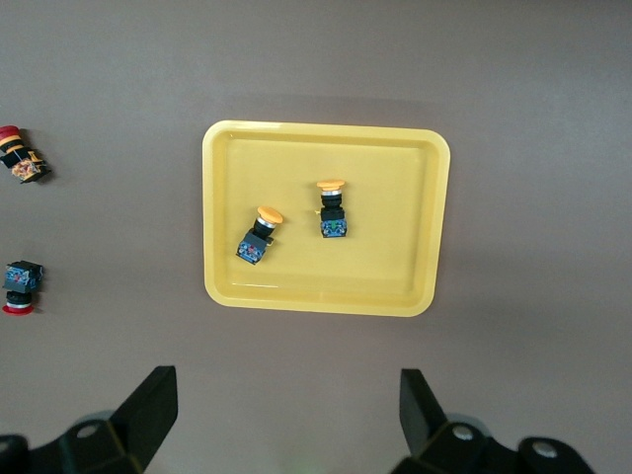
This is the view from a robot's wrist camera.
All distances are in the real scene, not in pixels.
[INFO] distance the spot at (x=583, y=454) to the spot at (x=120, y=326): 78.4 cm
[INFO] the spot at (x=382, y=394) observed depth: 61.6 cm
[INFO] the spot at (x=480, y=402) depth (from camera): 61.3 cm
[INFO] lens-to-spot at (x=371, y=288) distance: 58.0 cm
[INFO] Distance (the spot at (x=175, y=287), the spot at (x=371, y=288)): 30.3 cm
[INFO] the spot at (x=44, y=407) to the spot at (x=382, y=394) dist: 57.3 cm
